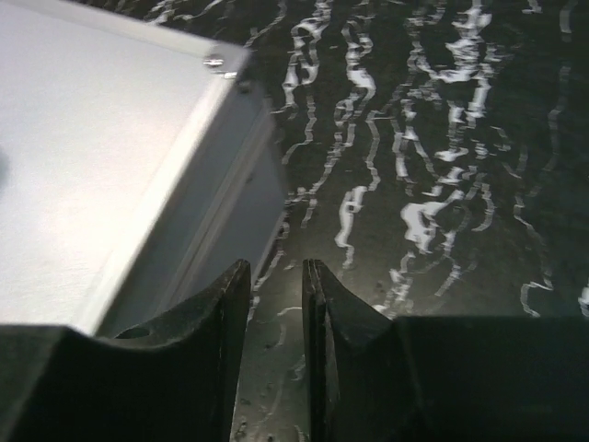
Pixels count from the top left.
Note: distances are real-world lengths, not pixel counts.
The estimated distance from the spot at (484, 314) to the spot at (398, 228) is 8.3 cm.
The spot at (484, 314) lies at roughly 25.0 cm from the camera.
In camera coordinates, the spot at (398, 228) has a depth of 27.5 cm.
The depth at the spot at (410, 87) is 31.3 cm.
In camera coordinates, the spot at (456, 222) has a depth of 27.2 cm.
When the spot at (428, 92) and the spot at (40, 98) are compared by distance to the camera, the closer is the spot at (40, 98).
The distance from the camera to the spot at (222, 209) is 16.5 cm.
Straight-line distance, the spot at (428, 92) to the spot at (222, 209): 23.2 cm.
